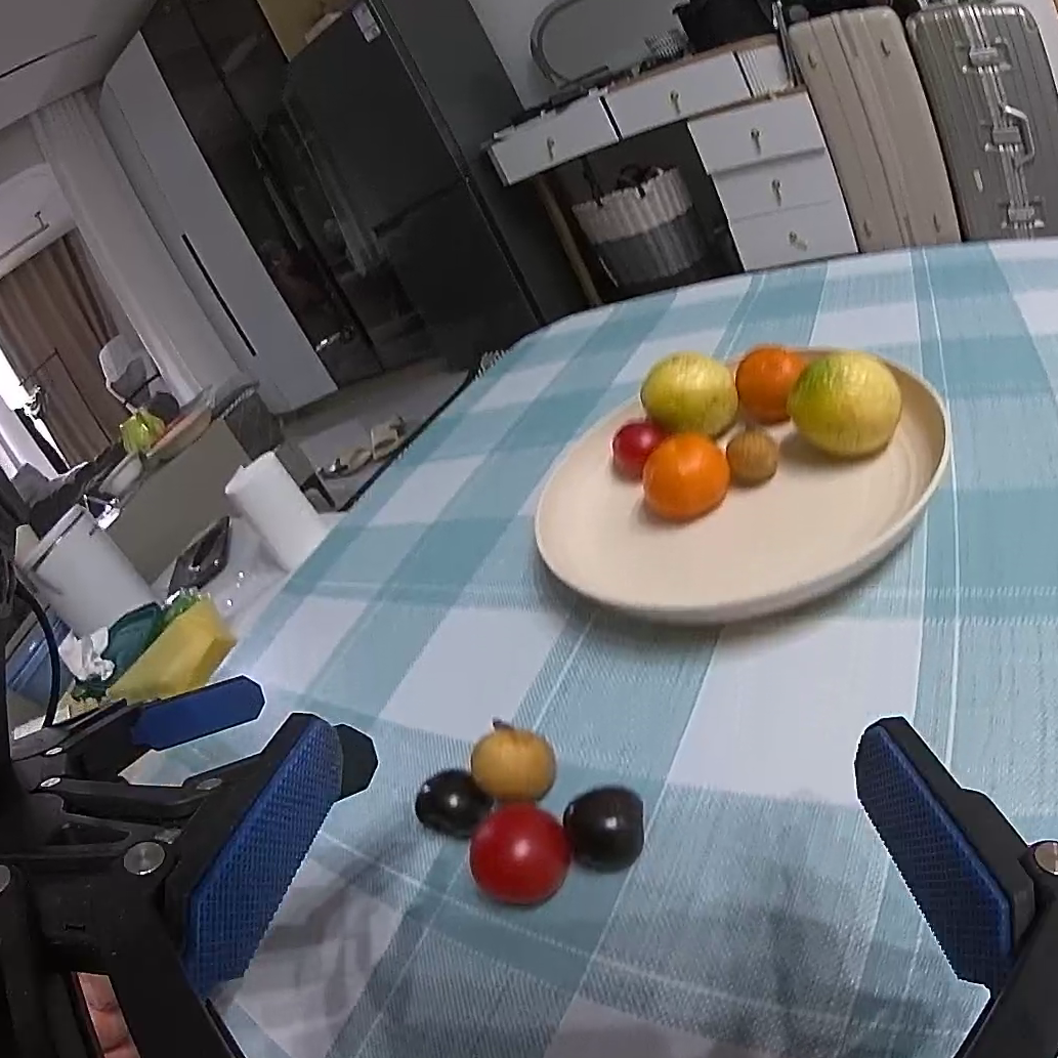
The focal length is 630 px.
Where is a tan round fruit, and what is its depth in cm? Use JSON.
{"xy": [515, 764], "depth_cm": 19.6}
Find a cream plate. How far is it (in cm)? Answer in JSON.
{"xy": [783, 542], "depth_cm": 25.8}
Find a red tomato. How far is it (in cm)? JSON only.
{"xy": [520, 847], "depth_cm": 16.9}
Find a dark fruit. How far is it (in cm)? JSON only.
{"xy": [600, 819], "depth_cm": 17.3}
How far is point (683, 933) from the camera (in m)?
0.15
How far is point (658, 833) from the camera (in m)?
0.18
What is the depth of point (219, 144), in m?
2.01
